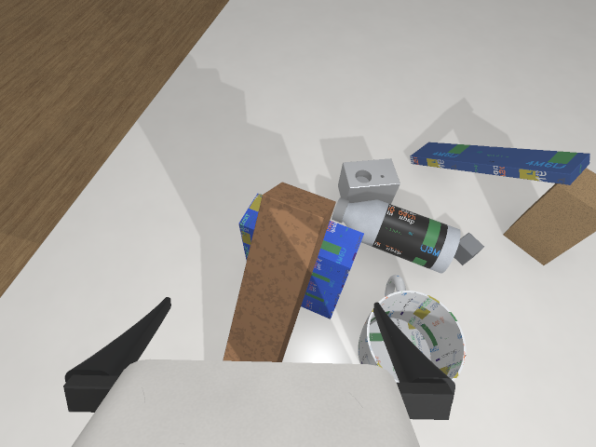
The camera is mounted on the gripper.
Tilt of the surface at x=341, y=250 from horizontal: 0 deg
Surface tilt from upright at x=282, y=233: 35 deg
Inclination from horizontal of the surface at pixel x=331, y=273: 90 deg
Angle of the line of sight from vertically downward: 32 deg
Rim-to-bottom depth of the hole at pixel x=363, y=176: 13 mm
